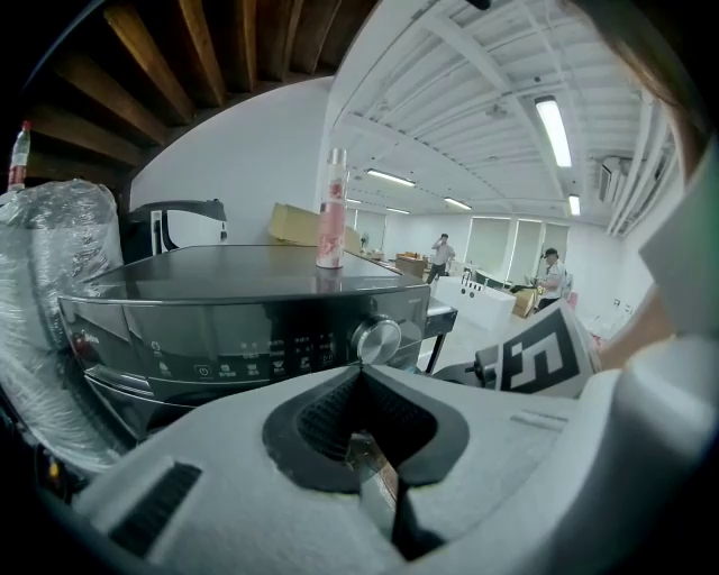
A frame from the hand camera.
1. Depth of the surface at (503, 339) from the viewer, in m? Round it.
2.11 meters
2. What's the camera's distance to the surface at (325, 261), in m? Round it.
0.29 meters
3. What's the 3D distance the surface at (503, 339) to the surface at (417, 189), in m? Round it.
4.11 meters
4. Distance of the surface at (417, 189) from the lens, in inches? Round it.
165 inches
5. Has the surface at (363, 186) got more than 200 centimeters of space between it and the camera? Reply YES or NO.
YES
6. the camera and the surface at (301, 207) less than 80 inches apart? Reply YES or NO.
YES
